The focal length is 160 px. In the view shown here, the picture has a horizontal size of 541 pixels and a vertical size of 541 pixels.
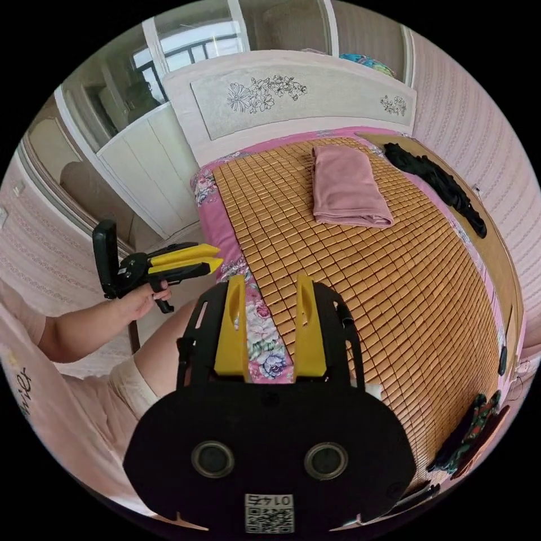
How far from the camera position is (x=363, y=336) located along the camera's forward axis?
0.850 ft
